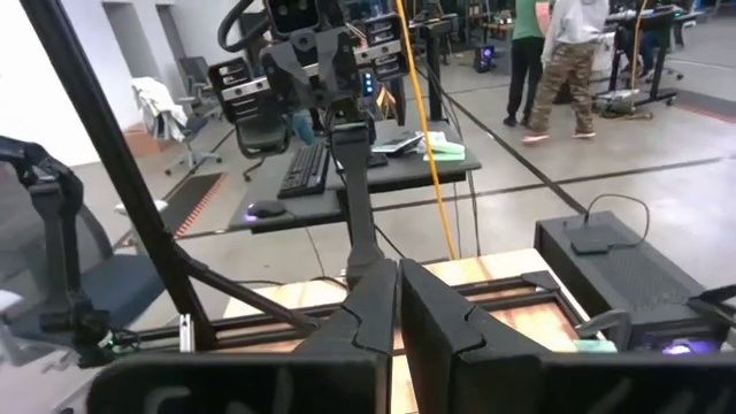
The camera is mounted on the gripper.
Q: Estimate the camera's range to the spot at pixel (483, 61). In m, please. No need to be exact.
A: I'd say 6.4 m.
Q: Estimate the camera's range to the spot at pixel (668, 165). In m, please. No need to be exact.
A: I'd say 3.2 m.
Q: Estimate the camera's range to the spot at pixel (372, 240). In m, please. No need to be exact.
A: I'd say 0.7 m.
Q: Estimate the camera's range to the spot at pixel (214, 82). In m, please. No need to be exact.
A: I'd say 0.3 m.
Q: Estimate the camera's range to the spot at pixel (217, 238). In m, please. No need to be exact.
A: I'd say 3.0 m.
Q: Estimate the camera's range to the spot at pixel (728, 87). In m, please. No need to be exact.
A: I'd say 4.4 m.
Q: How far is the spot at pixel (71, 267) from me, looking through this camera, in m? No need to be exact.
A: Around 0.7 m.
